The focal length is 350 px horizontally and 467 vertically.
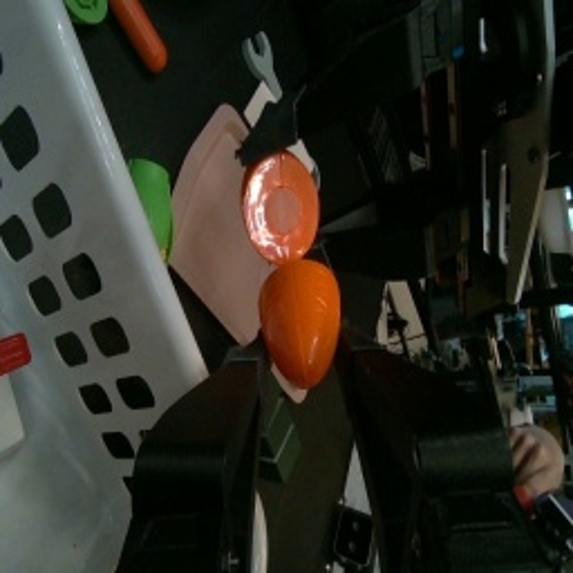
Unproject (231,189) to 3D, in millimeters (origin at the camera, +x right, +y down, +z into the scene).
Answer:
(-55, -75, 350)

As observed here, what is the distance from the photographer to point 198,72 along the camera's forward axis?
330 millimetres

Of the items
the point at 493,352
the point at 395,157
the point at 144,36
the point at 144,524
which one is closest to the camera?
the point at 144,524

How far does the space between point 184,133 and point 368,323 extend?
1.218 ft

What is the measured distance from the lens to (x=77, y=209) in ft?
0.488

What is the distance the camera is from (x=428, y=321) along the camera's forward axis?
829 mm

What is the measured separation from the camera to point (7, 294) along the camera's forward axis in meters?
0.191

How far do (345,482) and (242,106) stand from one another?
0.377 meters

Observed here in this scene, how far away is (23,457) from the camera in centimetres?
19.5

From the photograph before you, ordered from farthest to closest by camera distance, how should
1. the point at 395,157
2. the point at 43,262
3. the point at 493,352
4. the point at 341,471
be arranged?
the point at 493,352, the point at 395,157, the point at 341,471, the point at 43,262

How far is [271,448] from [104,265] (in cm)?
20.4

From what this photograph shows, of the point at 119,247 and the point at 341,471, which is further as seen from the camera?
the point at 341,471

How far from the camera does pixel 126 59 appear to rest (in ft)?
0.894

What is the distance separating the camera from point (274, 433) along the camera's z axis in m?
0.313

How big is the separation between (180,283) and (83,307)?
0.126 meters

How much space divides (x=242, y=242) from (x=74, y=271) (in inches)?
7.84

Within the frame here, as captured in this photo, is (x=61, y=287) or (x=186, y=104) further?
(x=186, y=104)

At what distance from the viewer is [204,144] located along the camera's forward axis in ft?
1.043

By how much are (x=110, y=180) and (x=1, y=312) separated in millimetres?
113

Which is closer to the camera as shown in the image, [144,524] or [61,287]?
[144,524]

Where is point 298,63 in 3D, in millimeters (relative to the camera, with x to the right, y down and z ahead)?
(16, -231, 476)

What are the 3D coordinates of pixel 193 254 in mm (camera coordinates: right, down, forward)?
(-81, -23, 305)

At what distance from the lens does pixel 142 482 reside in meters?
0.070
